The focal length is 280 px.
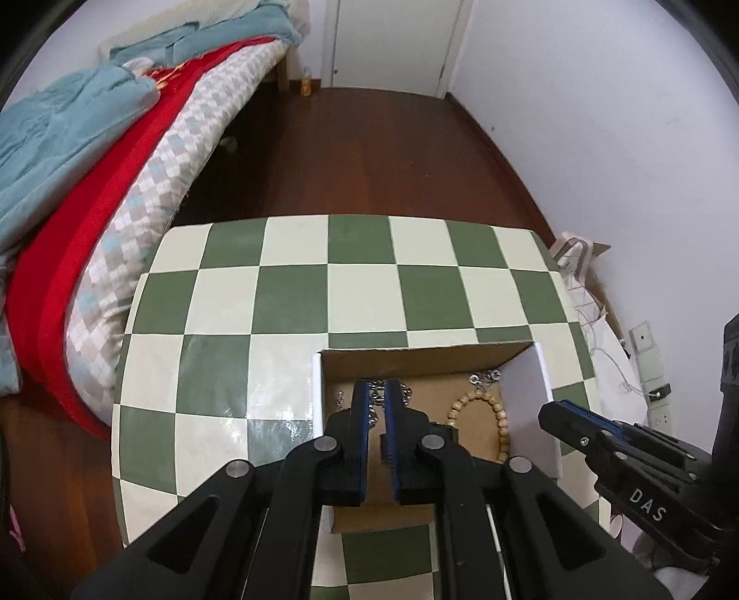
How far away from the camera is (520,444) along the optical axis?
213 millimetres

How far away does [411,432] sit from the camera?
8.5 centimetres

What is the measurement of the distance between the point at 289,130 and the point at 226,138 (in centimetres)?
33.1

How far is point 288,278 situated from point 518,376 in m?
0.247

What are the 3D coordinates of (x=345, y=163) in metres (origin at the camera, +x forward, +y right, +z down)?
(1.096, -0.113, -0.640)

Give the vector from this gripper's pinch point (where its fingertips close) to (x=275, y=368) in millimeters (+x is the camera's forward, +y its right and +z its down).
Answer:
(113, -87, 16)

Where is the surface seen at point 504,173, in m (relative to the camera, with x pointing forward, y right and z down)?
(1.221, 0.687, -0.720)

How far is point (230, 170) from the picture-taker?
1003 millimetres

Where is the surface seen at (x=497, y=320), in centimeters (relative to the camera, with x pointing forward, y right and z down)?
(29.8, 14.1, 0.8)

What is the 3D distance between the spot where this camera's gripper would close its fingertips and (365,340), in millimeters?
137

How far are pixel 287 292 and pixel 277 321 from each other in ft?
0.109

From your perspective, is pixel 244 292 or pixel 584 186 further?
pixel 584 186

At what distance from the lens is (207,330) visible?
0.818ft

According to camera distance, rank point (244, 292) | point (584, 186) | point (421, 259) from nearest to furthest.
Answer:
point (244, 292), point (421, 259), point (584, 186)

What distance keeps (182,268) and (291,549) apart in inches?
12.97

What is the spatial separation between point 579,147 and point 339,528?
1236 mm

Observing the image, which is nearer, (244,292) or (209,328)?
(209,328)

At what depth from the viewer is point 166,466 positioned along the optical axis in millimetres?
181

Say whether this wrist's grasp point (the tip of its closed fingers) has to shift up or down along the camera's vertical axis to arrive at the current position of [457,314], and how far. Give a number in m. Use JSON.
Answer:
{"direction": "up", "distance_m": 0.033}

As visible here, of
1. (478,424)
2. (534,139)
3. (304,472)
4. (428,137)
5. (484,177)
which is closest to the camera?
(304,472)

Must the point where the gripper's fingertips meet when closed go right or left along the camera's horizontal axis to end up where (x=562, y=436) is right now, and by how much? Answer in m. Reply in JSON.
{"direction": "right", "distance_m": 0.112}

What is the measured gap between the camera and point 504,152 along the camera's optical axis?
3.970 ft

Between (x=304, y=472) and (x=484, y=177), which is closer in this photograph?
(x=304, y=472)

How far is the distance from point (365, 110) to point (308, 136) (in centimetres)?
50.2

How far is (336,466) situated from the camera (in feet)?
0.228

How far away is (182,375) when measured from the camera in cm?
22.5

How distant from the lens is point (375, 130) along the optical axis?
127.9 centimetres
